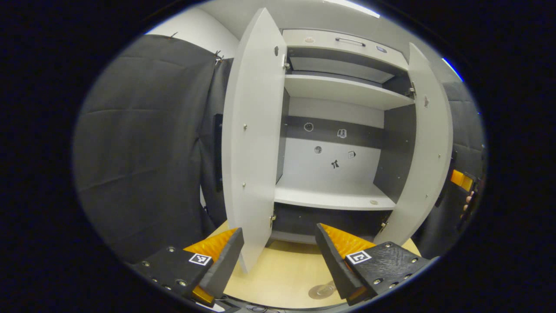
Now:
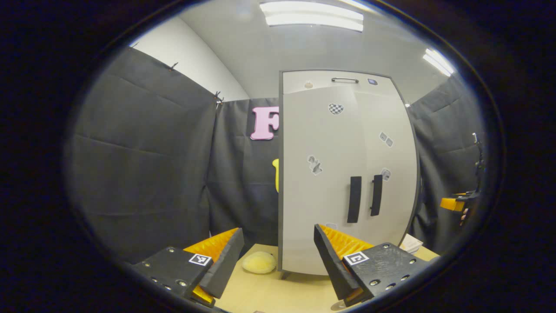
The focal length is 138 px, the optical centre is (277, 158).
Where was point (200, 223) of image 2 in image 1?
[191, 177]
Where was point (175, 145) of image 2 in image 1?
[170, 100]
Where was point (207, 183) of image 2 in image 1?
[201, 136]
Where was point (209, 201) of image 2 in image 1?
[201, 155]
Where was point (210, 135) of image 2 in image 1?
[206, 90]
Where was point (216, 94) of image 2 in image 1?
[216, 53]
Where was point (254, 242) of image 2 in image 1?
hidden
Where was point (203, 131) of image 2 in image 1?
[200, 86]
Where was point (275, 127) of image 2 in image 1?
hidden
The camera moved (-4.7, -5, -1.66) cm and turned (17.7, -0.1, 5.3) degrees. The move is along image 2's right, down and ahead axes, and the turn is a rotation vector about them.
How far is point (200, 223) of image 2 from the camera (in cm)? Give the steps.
Same point in image 1: (191, 177)
Lens distortion: too large to triangulate
Estimated depth ≈ 74.4 cm
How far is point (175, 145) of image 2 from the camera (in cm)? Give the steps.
Same point in image 1: (170, 100)
Lens distortion: too large to triangulate
Estimated depth ≈ 67.5 cm
